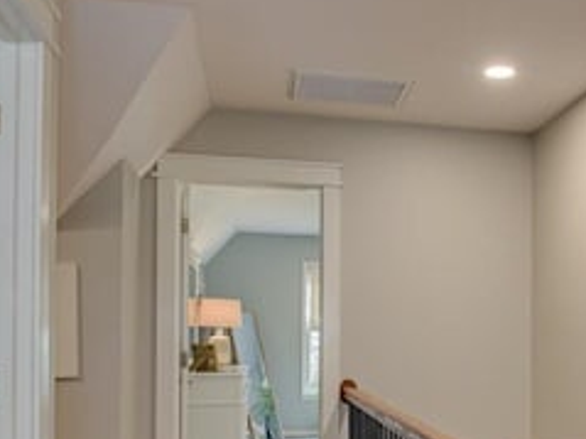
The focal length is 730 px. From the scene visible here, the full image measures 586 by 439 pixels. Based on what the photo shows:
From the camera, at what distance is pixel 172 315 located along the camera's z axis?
3896 millimetres

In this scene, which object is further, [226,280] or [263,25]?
[226,280]

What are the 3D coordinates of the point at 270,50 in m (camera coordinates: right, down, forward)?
(-0.06, -0.68, 3.27)

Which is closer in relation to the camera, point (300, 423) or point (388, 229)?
point (388, 229)

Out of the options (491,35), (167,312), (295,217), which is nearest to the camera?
(491,35)

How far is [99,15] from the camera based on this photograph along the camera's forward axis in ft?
9.66

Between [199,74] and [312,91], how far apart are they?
0.54 meters

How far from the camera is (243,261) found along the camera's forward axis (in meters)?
9.19

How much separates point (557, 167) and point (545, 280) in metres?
0.62

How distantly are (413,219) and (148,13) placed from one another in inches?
70.8

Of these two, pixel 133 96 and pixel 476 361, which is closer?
pixel 133 96

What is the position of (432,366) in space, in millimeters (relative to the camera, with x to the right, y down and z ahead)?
(791, 833, 4015)

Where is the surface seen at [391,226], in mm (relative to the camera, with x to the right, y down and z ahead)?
(563, 46, 4115)

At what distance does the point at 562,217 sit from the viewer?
12.2 feet

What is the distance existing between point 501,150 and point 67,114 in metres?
2.34

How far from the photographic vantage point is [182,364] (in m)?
3.99

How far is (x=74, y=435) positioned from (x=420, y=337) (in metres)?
1.80

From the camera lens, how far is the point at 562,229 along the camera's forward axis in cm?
372

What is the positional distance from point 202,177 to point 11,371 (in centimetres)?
211

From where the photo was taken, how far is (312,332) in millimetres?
9033

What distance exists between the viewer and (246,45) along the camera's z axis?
128 inches

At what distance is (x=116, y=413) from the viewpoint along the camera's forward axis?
11.3 feet

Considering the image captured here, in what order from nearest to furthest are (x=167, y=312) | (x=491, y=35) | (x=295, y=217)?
1. (x=491, y=35)
2. (x=167, y=312)
3. (x=295, y=217)
